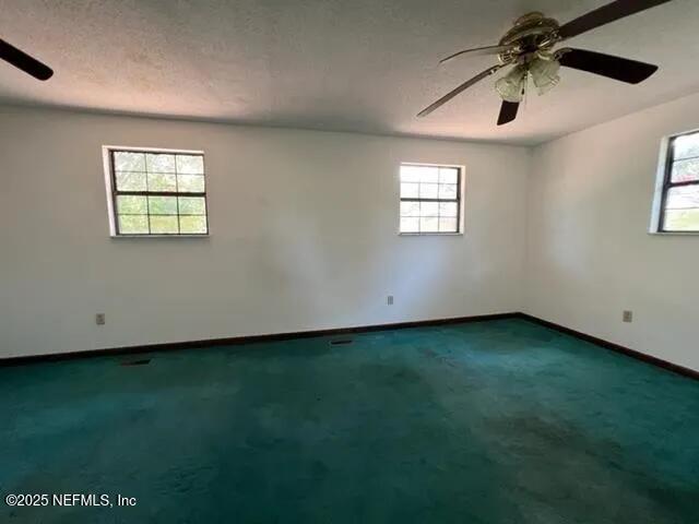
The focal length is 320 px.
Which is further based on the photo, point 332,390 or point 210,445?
point 332,390

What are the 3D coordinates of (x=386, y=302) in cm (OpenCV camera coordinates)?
(48, 54, 418)

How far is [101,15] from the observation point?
170 centimetres

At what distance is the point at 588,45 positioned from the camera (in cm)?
201

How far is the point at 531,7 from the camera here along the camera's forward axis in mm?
1636

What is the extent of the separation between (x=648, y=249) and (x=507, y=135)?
1.93 m

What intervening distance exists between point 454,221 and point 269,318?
2.82 metres

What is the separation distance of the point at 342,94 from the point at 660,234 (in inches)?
128

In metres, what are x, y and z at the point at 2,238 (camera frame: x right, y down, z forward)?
(-3.36, -0.23, 3.08)

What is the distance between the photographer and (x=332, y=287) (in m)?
3.97

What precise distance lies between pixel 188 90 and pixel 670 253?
4.53 metres

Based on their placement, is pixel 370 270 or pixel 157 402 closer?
pixel 157 402

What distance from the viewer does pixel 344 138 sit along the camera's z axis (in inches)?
152

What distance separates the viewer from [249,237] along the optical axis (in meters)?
3.69

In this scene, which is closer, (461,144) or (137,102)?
(137,102)

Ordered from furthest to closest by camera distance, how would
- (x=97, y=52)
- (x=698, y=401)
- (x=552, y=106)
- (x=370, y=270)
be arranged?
(x=370, y=270), (x=552, y=106), (x=698, y=401), (x=97, y=52)

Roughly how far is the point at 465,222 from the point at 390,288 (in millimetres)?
1407

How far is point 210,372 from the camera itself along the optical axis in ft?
9.80

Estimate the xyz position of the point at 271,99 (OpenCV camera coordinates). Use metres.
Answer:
(-0.69, -1.44, 2.83)

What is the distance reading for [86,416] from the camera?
7.52 feet

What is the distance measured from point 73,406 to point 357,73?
329 cm

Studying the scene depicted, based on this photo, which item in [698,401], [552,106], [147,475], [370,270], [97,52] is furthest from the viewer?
[370,270]

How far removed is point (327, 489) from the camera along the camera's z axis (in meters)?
1.63
